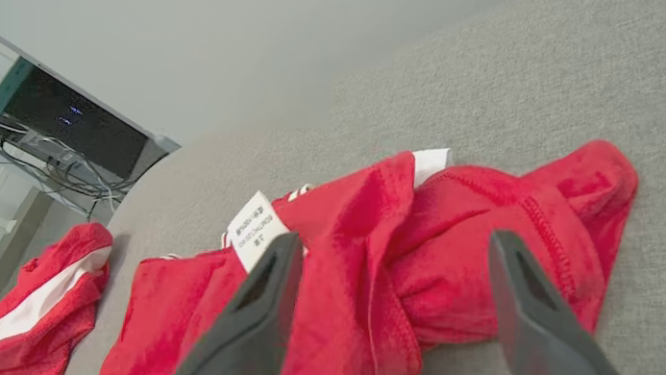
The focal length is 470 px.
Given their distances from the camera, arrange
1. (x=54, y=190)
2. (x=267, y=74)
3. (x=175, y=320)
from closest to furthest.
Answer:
(x=175, y=320), (x=267, y=74), (x=54, y=190)

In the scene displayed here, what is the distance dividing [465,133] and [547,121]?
0.166 feet

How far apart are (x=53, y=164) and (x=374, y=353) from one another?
1701 mm

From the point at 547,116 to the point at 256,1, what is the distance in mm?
606

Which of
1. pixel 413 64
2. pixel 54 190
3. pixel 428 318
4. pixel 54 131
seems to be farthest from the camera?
pixel 54 190

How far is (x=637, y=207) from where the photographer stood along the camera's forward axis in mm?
186

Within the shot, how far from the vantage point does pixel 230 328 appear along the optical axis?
3.26 inches

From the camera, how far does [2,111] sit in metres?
1.409

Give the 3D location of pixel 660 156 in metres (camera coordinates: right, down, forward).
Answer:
(0.142, -0.013, 0.190)

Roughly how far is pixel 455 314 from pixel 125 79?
98.8 centimetres

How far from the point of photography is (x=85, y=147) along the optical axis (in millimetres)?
1550

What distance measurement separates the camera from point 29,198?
216.4 cm

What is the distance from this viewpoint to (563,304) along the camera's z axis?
8.0 centimetres

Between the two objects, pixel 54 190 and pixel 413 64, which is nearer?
pixel 413 64

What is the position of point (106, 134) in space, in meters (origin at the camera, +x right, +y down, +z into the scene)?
(-0.714, -0.172, 1.592)

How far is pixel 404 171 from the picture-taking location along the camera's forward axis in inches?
8.10

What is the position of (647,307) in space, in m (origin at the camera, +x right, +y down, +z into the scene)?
(0.117, 0.045, 0.166)

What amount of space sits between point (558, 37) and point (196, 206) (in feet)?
1.207

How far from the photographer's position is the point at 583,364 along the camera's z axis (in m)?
0.068

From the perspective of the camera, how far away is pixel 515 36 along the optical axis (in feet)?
1.015

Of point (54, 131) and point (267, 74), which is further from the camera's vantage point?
point (54, 131)

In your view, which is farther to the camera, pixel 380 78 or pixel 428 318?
pixel 380 78

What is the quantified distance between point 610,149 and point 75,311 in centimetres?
51.0
